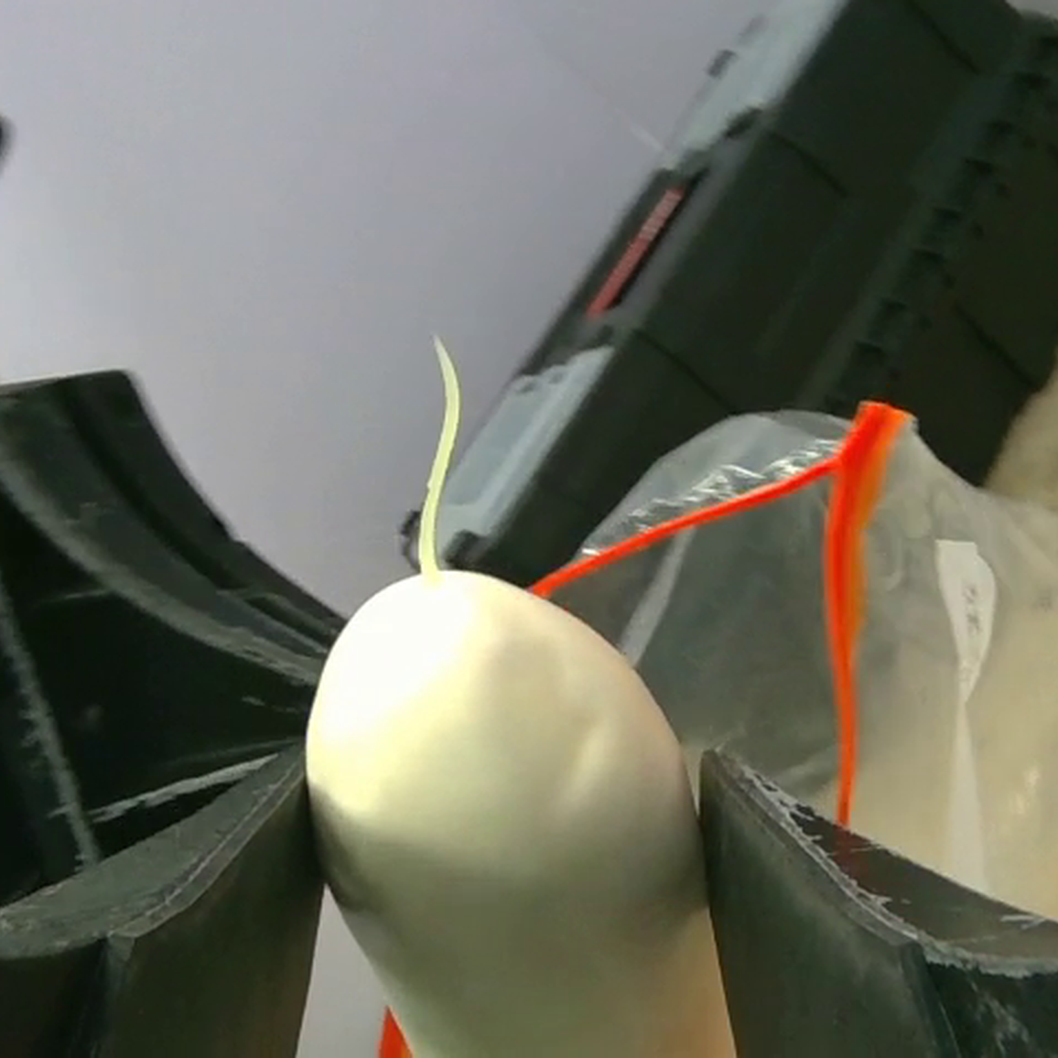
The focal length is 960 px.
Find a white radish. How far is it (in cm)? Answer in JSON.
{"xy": [499, 787], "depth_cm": 11.2}
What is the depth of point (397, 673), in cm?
11.6
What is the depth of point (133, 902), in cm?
8.1
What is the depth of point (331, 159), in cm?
69.2
